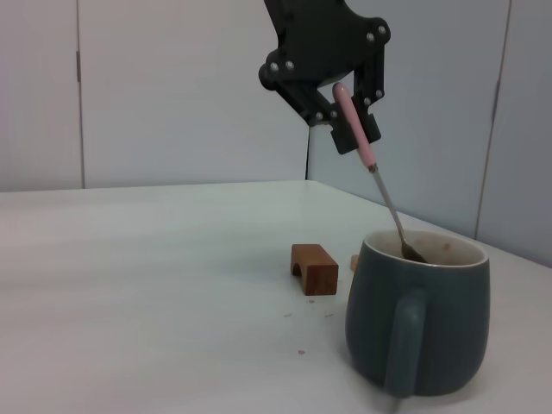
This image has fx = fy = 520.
How far is the pink spoon from me, looking through this camera?
=> 36.5cm.
How far is the grey cup from me, looking through this camera?
=> 29.2cm.
how wide is the grey cup, more than 6cm? Answer yes or no.
=> Yes.
